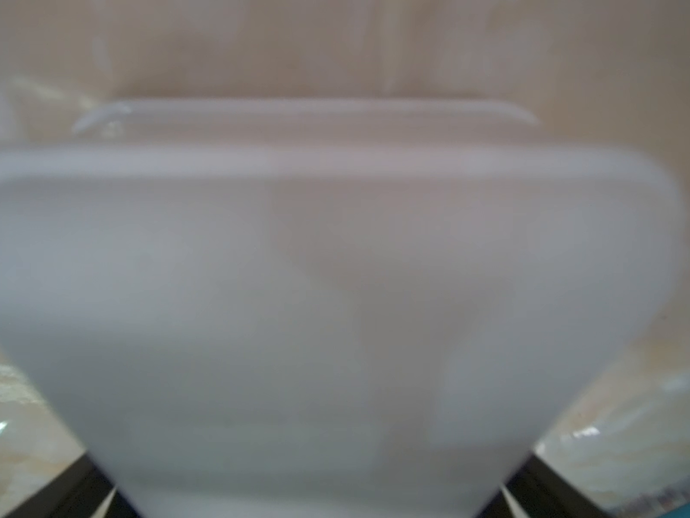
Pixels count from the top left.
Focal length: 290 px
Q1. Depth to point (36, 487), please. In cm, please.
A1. 11.5cm

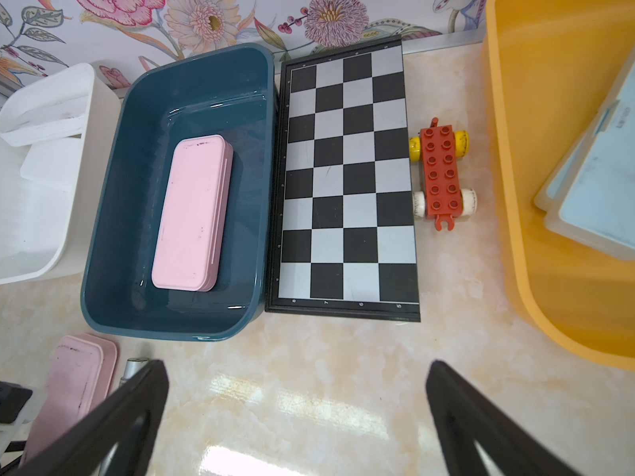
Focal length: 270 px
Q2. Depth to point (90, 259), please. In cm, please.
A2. 31.7cm

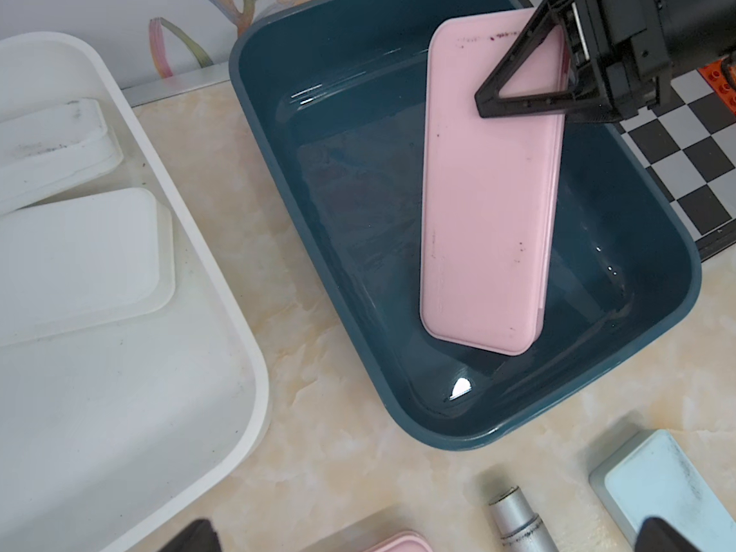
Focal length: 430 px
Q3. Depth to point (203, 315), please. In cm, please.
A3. 35.7cm

